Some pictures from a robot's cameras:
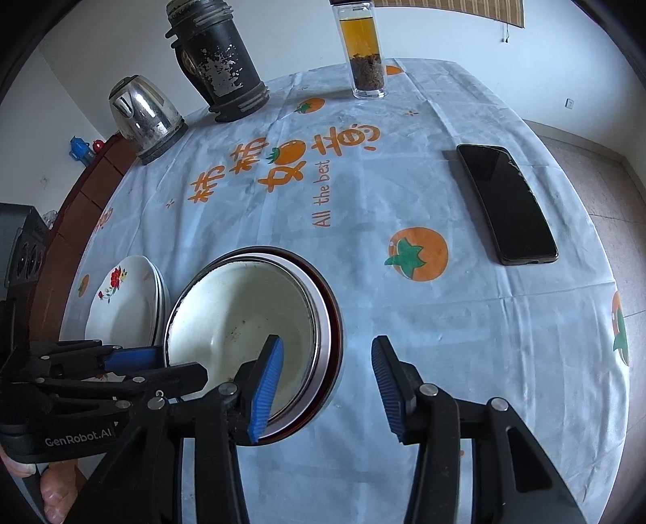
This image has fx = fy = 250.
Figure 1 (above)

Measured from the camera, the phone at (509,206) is 194 mm away.
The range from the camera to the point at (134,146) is 440 mm.
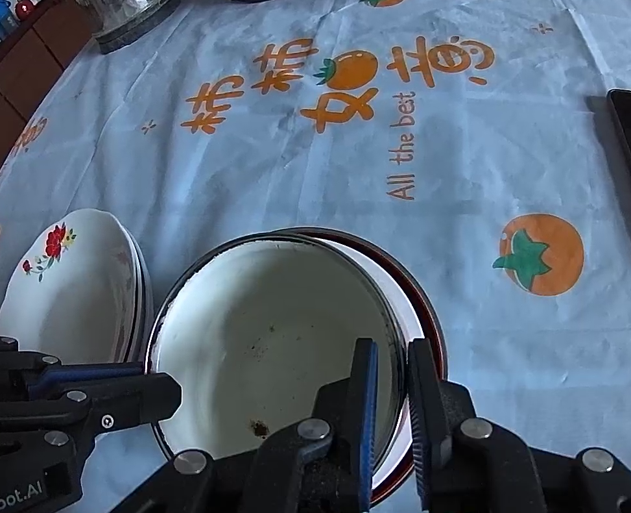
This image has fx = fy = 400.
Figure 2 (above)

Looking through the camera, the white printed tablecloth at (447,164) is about 252 mm away.
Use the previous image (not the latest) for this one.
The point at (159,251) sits 291 mm from the camera.
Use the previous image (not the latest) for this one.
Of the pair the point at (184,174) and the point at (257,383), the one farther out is the point at (184,174).
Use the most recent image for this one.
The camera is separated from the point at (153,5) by 505 mm.
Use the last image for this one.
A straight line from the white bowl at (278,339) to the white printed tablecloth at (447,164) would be 161 mm long.
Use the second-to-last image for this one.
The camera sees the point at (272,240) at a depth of 246 mm.
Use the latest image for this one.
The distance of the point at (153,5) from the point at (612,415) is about 729 mm.
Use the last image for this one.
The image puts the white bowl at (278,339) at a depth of 182 mm.
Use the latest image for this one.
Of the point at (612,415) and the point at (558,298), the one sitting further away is the point at (558,298).
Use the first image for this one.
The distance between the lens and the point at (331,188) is 259 mm.
